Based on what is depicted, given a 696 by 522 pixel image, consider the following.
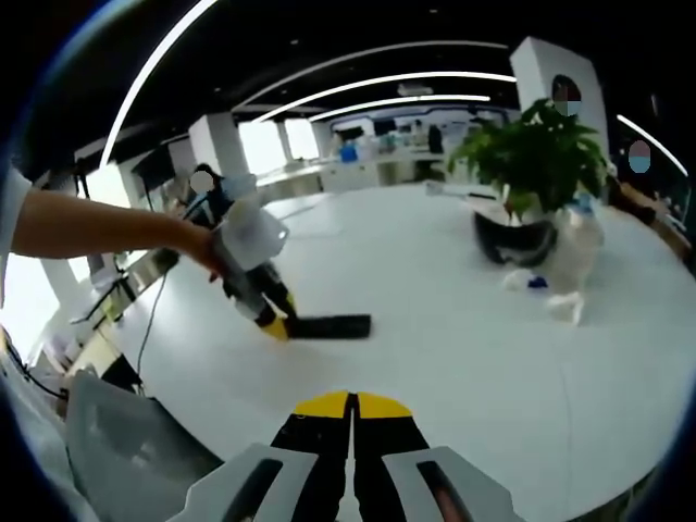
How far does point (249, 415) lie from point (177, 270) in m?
0.803

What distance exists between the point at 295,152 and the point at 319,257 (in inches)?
220.43

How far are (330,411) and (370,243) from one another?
48.5 cm

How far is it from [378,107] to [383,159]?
118.42 inches

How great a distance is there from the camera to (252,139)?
13.181 feet

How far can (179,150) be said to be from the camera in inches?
119.88

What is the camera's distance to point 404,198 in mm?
827

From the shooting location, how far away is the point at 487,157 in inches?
14.14

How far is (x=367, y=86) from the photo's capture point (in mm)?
3726

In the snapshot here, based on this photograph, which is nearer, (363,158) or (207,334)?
(207,334)

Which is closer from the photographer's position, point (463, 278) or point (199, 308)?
point (463, 278)

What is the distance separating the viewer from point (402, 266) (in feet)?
1.420

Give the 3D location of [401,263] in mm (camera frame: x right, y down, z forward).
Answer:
(100, -35, 442)

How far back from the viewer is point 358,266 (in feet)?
1.520

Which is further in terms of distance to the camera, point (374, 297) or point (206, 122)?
point (206, 122)

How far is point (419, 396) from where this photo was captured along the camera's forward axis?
0.712 feet

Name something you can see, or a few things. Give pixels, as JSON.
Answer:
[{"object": "potted plant", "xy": [533, 163]}]

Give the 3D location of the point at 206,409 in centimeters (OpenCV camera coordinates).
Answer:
(-19.7, 17.5, 23.4)
